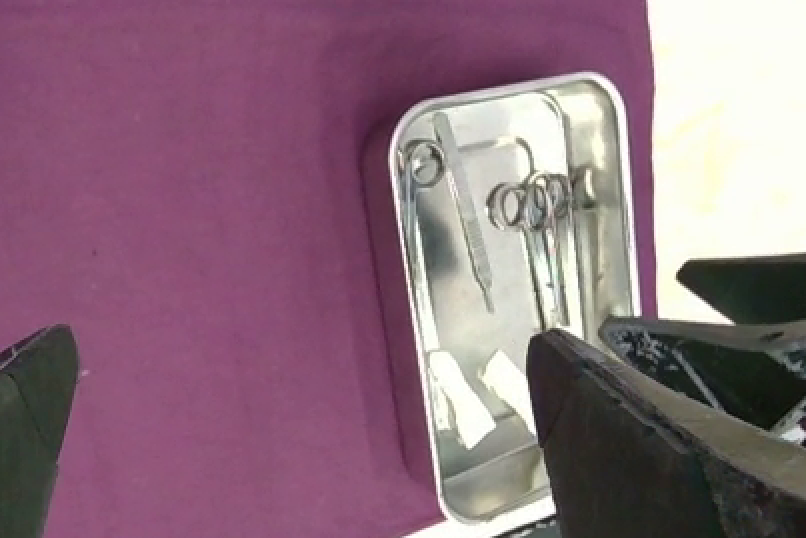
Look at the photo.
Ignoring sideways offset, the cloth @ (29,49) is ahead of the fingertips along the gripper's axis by 8.5 in.
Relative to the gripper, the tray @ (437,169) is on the right.
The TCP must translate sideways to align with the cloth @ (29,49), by 5.0 in to the left.
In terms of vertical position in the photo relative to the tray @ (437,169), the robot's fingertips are further down.
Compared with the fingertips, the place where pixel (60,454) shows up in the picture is lower.
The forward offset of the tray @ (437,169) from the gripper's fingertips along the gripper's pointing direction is 9.7 in.
